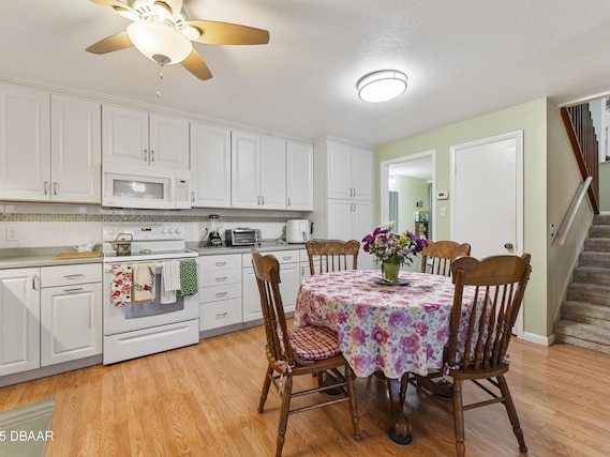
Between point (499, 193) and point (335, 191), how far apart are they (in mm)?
1923

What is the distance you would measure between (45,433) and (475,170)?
416cm

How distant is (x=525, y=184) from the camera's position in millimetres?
2890

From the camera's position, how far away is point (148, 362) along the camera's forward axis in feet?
8.42

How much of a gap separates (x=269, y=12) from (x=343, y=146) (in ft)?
8.51

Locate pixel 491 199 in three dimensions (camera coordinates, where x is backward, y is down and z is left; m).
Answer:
(-3.15, -0.31, -2.03)

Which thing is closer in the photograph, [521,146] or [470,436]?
[470,436]

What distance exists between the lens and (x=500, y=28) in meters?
1.79

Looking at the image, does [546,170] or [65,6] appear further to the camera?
[546,170]

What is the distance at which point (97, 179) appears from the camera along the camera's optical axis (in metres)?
2.74

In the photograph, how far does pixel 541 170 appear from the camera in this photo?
9.14 ft

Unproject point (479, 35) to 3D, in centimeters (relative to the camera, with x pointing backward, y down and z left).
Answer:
(-186, -124, -112)

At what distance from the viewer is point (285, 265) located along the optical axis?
3582 millimetres

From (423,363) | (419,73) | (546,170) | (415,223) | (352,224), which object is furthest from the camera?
(415,223)

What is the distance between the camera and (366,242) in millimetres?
1897

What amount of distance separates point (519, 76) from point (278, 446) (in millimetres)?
3120

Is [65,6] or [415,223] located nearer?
[65,6]

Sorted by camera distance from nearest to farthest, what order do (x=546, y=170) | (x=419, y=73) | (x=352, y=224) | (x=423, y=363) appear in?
1. (x=423, y=363)
2. (x=419, y=73)
3. (x=546, y=170)
4. (x=352, y=224)

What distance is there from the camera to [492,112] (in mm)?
3114

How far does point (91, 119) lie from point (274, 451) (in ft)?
10.00

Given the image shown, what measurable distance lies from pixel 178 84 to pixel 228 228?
1768 millimetres

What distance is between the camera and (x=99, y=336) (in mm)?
2491

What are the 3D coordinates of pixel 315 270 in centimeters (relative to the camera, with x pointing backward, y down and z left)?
(-384, 55, -14)
